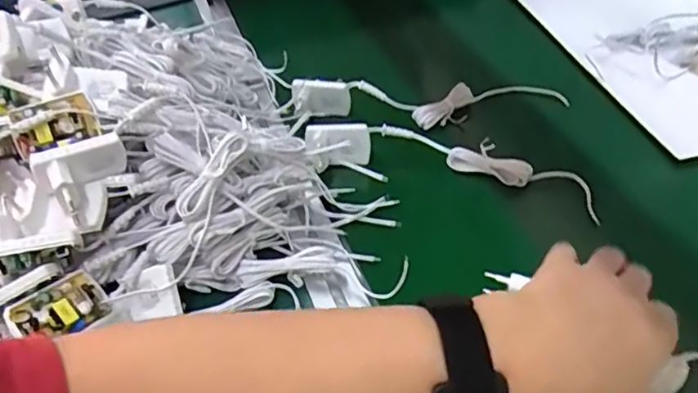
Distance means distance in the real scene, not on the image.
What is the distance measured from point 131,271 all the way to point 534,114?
421 millimetres

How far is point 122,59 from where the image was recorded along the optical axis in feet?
1.719

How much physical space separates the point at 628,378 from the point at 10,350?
11.27 inches

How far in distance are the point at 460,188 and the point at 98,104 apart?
1.040ft

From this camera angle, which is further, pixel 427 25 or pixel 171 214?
pixel 427 25

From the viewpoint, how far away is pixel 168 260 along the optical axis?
0.432 meters

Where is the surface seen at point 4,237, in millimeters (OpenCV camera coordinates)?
(-227, 27, 391)

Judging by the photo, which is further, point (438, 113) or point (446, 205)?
point (438, 113)

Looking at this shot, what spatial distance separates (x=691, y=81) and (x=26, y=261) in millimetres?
638

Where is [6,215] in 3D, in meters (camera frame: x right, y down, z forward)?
(-0.224, 0.013, 0.388)

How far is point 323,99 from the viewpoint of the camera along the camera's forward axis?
624 millimetres

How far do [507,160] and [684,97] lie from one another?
0.218 m

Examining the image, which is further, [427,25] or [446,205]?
[427,25]

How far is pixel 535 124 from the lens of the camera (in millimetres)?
609

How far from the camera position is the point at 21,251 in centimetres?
38.7

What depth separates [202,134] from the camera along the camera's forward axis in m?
0.462

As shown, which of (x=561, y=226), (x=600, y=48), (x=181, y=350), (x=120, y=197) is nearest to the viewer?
(x=181, y=350)

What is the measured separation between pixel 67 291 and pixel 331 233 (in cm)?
20.3

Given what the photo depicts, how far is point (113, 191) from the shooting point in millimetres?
442

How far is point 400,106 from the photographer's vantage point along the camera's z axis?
609 millimetres

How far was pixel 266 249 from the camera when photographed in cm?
48.0

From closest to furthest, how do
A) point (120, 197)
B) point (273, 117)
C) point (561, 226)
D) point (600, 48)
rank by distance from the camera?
point (120, 197)
point (561, 226)
point (273, 117)
point (600, 48)

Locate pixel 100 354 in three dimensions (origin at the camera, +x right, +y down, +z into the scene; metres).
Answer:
(-0.103, 0.066, 0.246)
